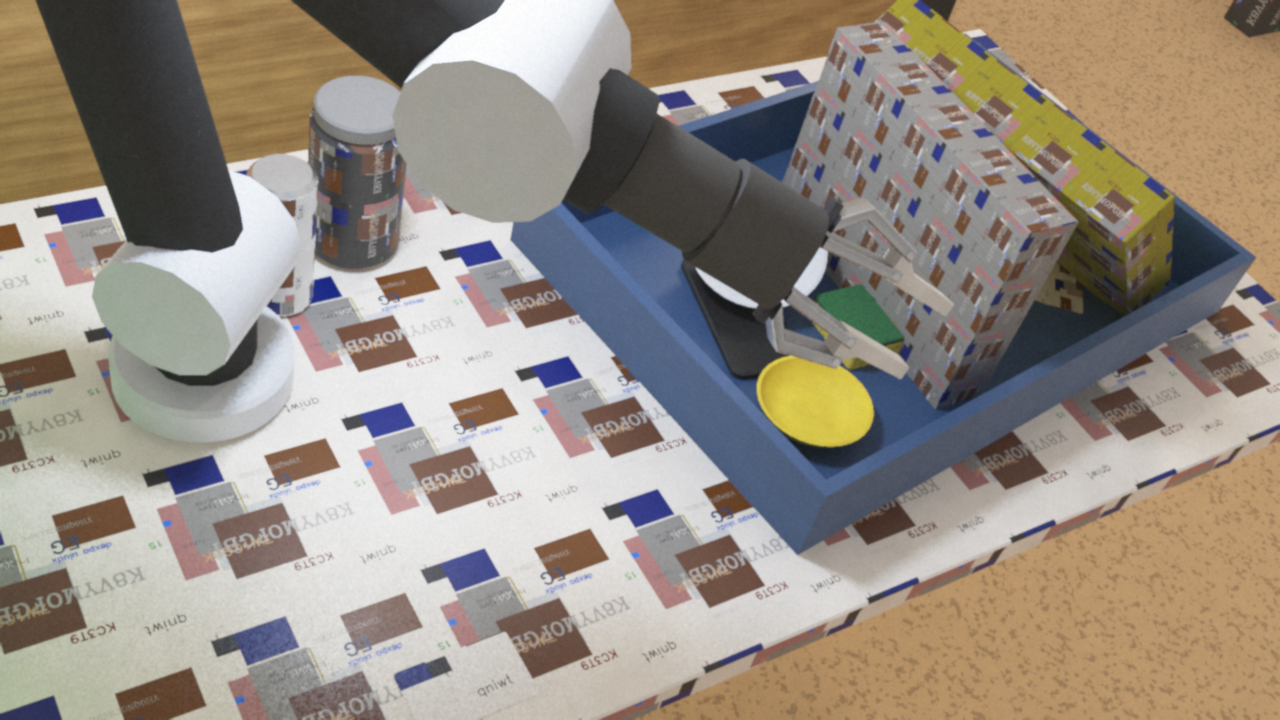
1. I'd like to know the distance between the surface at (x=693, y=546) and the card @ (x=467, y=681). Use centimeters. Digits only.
21.2
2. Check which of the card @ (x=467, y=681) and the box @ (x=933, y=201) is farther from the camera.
box
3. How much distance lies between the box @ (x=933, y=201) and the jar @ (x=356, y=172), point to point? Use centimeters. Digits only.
47.6
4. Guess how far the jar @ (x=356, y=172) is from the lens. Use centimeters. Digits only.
110.8
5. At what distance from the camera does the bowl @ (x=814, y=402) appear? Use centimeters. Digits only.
118.4
